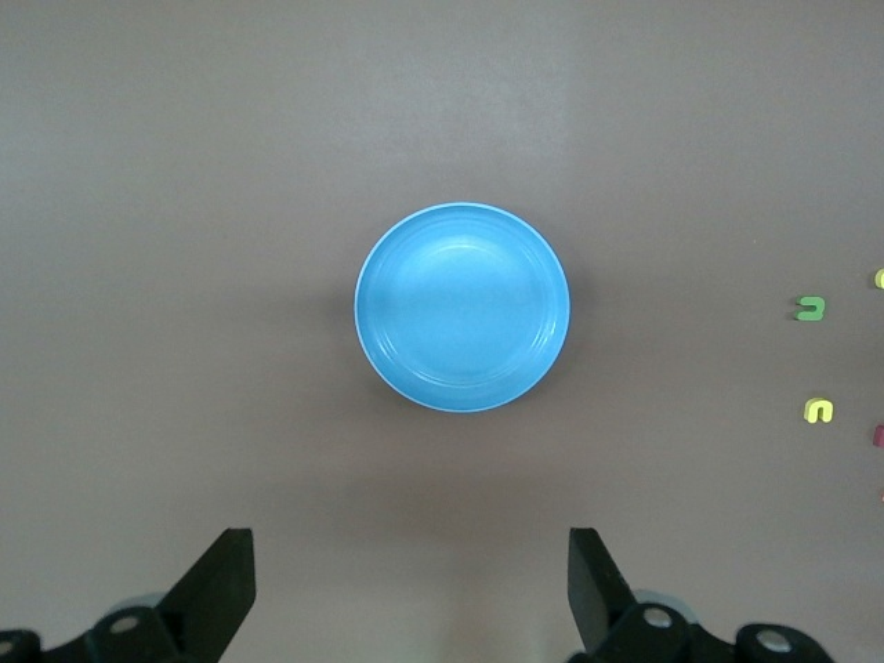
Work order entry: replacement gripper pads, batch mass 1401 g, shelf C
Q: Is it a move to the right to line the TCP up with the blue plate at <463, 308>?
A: Yes
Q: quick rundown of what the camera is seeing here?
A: A round blue dish sits near the middle of a plain greyish surface. A few small colourful pieces, some shaped like letters, are scattered along the right edge. Two black gripper fingers reach in from the bottom corners.
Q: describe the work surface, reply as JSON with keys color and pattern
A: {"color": "grey-beige", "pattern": "plain"}
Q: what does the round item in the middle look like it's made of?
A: It looks like it's made of smooth, shiny plastic.
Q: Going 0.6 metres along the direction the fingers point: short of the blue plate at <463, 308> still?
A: No
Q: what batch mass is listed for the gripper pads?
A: 1401 g
